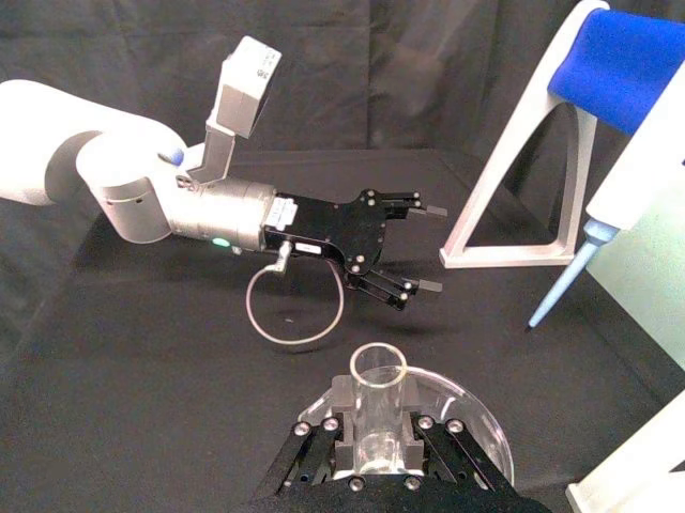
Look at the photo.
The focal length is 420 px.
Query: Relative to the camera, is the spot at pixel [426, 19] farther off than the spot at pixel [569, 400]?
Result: yes
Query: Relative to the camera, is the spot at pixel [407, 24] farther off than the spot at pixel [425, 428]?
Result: yes
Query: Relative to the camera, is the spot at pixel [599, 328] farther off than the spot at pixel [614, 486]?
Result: yes
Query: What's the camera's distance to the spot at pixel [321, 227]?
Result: 13.6 in
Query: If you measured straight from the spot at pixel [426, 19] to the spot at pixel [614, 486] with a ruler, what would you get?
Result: 25.1 in
